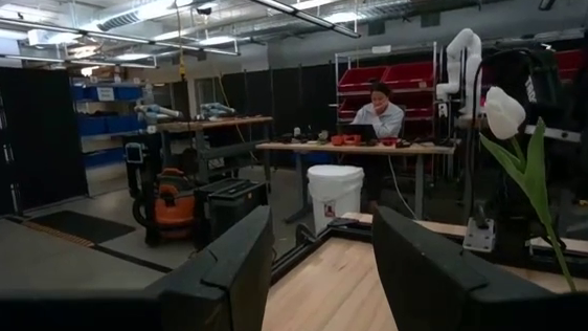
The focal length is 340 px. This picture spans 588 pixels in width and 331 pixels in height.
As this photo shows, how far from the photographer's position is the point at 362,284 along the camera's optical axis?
583 mm

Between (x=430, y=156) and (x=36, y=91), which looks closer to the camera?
(x=430, y=156)

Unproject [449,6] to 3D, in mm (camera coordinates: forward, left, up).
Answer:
(4020, -1870, 1906)

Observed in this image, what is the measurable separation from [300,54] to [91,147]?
3.171 metres

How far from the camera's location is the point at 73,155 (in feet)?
13.778

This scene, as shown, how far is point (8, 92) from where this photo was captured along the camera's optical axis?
3.693 metres

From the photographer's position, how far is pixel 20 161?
377.3cm

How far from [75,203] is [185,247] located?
2.354 meters

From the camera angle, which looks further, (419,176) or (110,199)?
(110,199)

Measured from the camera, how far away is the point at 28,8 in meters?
4.643

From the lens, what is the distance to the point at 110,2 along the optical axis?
15.876 ft

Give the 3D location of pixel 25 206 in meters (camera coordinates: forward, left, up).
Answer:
(3.827, 3.038, -0.468)

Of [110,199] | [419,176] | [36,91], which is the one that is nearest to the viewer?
[419,176]

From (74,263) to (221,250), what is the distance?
10.226 feet

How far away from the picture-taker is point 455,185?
3323mm

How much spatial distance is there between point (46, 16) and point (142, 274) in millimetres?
4438

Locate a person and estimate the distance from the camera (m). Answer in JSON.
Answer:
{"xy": [381, 110], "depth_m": 3.105}

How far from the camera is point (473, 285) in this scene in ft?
0.196
